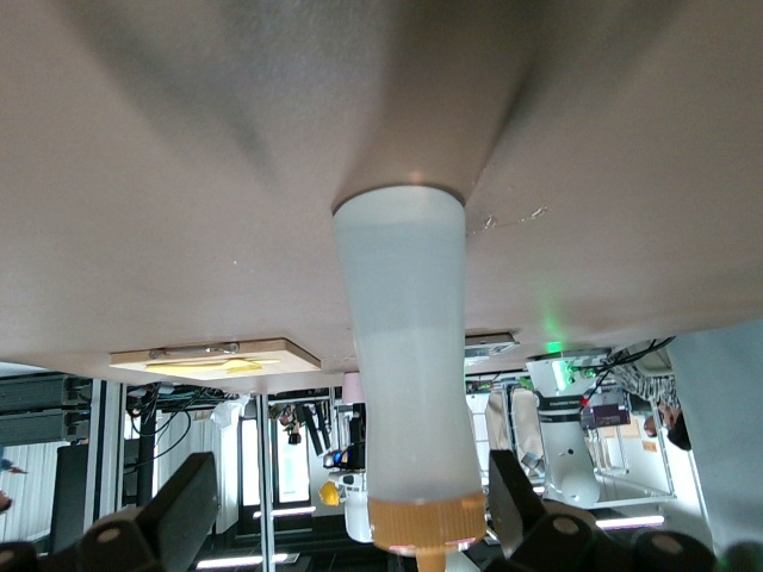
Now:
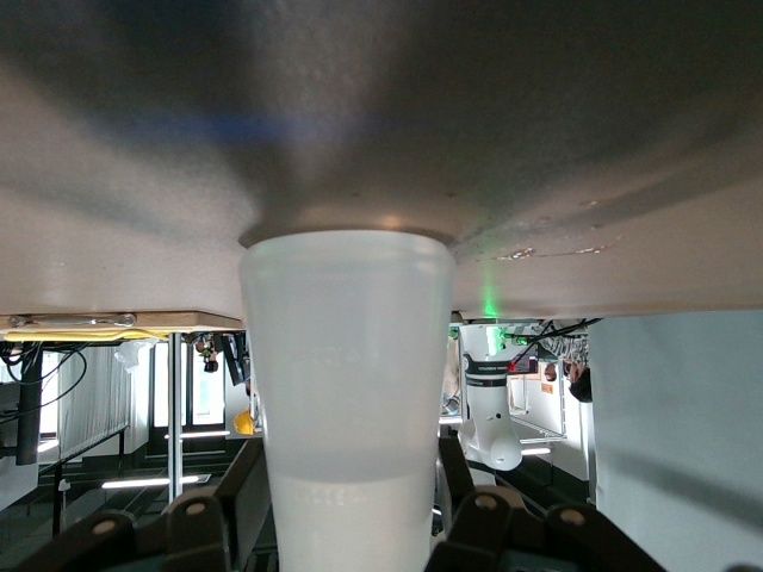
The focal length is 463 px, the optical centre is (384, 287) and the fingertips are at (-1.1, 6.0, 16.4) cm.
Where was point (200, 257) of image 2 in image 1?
[295, 252]
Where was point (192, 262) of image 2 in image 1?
[288, 261]
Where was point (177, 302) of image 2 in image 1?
[270, 325]
